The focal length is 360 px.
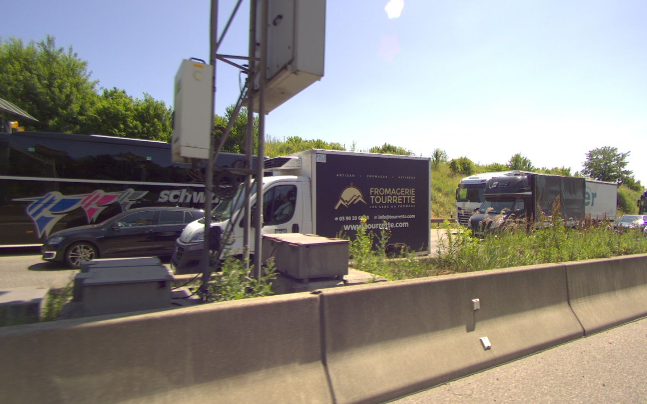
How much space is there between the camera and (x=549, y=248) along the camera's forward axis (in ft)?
15.9

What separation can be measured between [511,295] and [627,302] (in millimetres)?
2652

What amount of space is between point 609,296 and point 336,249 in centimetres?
435

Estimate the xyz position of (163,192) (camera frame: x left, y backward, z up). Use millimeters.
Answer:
(5639, -12678, 323)

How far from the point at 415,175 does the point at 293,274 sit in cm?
562

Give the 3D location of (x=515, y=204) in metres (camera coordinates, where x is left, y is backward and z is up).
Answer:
(-9.50, -17.59, -0.13)

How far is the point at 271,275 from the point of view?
318cm

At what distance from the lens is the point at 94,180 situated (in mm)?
11518

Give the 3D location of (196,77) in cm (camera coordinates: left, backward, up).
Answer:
(104, -295, 98)

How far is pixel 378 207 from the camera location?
758cm

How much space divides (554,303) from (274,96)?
13.2ft

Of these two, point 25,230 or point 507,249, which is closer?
point 507,249

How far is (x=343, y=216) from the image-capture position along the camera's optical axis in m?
7.14

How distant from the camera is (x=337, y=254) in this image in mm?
3183

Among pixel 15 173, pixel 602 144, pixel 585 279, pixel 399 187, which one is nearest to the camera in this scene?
pixel 585 279

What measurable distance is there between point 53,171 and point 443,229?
38.3ft

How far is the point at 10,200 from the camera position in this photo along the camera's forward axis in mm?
10580

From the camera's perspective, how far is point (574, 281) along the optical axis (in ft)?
14.9

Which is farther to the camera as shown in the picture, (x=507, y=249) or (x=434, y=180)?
(x=434, y=180)

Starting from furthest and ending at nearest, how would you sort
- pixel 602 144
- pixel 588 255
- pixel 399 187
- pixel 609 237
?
pixel 602 144 → pixel 399 187 → pixel 609 237 → pixel 588 255

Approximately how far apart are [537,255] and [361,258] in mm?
2740

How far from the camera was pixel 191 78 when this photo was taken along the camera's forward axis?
2.93m

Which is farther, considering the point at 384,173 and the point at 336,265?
the point at 384,173
